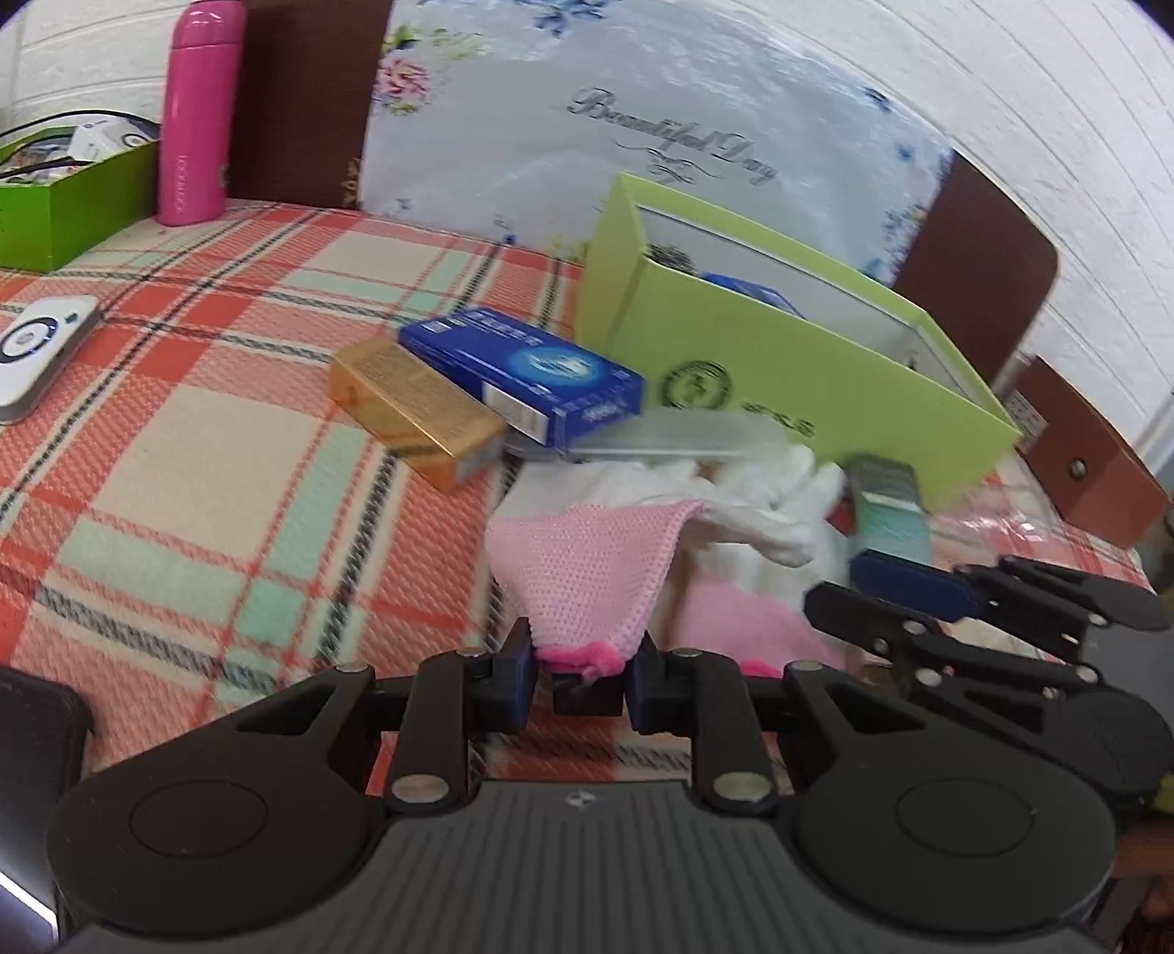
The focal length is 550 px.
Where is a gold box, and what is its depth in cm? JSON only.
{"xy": [442, 432], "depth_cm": 19.7}
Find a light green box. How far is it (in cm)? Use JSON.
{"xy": [837, 376], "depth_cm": 24.3}
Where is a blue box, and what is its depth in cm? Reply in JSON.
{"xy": [552, 389], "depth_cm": 21.2}
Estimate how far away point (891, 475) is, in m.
0.256
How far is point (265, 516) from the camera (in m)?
0.172
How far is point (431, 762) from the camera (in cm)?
6.6
